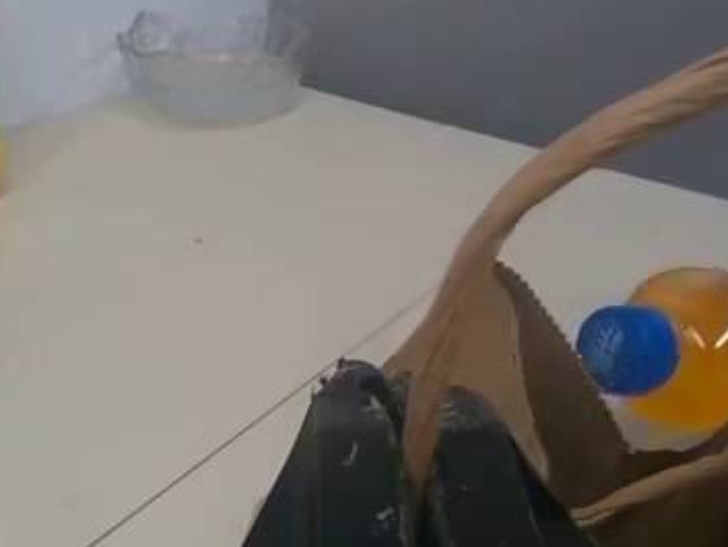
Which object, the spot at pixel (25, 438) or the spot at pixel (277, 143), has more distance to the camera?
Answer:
The spot at pixel (277, 143)
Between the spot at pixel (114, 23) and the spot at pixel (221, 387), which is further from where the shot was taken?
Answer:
The spot at pixel (114, 23)
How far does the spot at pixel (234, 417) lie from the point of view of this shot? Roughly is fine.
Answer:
About 0.35 m
